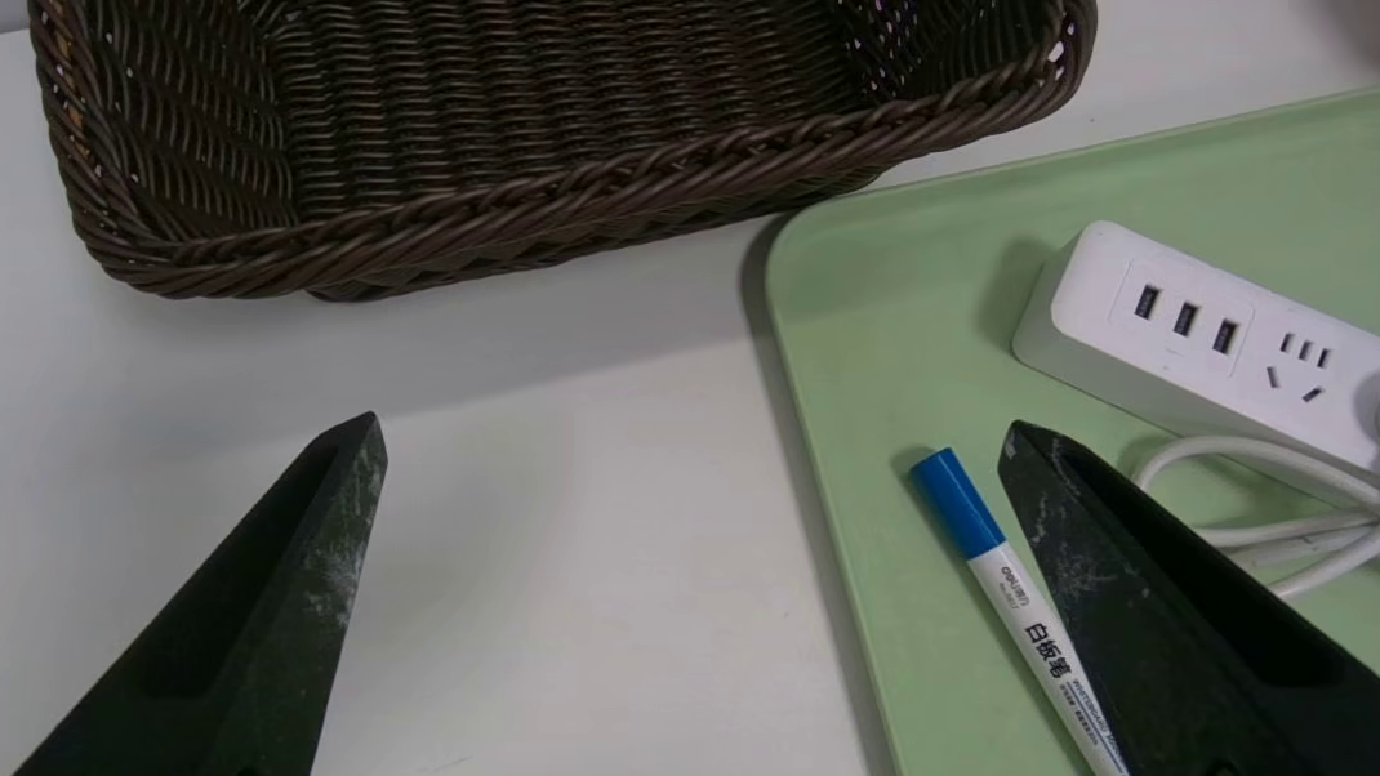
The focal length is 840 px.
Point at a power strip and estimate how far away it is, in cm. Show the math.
Position in the image: (1152, 330)
Edge pixels: (1194, 435), (1257, 286)
Size in pixels = √((1257 - 1194)² + (435 - 286)²) = 162 px
True size ≈ 5.5 cm
Distance = focal length × true size / size in pixels = 840 × 5.5 / 162 = 28.5 cm
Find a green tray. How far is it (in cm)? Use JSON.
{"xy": [1301, 191], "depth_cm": 33.0}
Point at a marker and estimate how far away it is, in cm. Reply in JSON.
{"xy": [940, 478], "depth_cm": 29.2}
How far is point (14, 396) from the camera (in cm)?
32.5
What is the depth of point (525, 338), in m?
0.325
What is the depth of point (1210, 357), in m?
0.282
